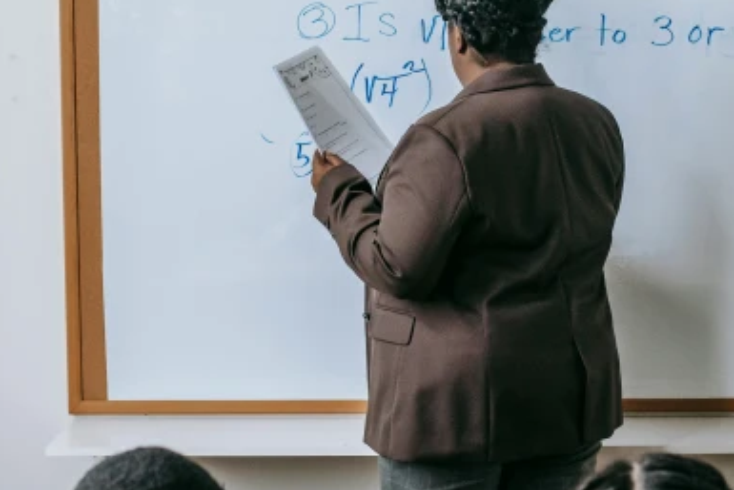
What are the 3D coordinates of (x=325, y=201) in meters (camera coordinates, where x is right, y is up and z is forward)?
(-0.06, 0.07, 2.08)

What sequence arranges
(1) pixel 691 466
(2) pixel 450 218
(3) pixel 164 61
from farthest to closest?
(3) pixel 164 61
(2) pixel 450 218
(1) pixel 691 466

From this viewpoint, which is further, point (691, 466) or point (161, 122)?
point (161, 122)

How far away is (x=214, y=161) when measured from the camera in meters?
2.53

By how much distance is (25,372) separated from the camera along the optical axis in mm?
2625

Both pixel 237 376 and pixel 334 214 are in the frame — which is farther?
pixel 237 376

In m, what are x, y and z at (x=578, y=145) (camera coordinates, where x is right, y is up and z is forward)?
(0.30, 0.14, 1.93)

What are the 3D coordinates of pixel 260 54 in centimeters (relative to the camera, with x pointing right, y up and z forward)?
(-19, 34, 249)

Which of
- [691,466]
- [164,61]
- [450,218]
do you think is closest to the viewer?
[691,466]

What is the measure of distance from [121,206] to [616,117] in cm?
91

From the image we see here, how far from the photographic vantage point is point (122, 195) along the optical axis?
255 centimetres

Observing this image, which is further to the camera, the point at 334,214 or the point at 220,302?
the point at 220,302

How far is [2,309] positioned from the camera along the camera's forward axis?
8.58 ft

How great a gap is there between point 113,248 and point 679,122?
105 centimetres

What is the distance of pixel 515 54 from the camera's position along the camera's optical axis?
6.44 ft

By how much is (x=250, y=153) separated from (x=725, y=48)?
872mm

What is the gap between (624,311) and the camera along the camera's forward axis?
2.50m

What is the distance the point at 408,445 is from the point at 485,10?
24.4 inches

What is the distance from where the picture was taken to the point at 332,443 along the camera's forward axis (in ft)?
8.04

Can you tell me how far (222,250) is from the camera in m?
2.54

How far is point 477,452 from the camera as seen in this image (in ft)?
6.33

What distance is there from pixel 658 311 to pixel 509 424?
0.67 meters

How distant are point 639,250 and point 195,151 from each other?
82 cm
